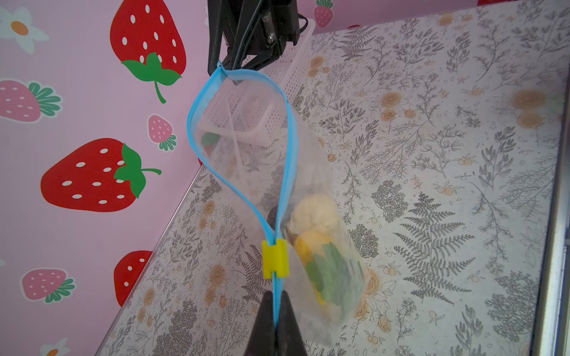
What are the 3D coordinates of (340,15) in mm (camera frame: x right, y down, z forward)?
(204, -513, 636)

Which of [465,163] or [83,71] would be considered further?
[83,71]

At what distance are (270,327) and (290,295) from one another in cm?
7.7

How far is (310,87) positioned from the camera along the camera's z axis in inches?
22.39

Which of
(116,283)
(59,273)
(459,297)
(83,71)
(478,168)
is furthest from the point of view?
(116,283)

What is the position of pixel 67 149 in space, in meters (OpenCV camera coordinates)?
(-0.442, -0.075, 0.421)

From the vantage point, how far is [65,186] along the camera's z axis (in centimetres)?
43.3

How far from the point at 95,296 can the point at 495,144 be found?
91.6cm

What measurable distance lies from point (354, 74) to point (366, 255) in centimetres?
42.2

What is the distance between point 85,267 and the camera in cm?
49.0

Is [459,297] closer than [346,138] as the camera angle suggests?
Yes

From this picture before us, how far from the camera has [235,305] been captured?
0.412 metres

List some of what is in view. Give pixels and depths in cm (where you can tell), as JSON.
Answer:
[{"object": "yellow slider", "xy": [275, 258], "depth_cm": 7.8}, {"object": "zipper", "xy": [192, 123]}]

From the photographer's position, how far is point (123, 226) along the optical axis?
21.12 inches

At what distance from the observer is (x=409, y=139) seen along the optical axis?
389 mm

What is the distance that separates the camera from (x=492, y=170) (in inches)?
12.35

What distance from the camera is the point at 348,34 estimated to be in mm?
587

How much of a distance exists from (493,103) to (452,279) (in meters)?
0.298
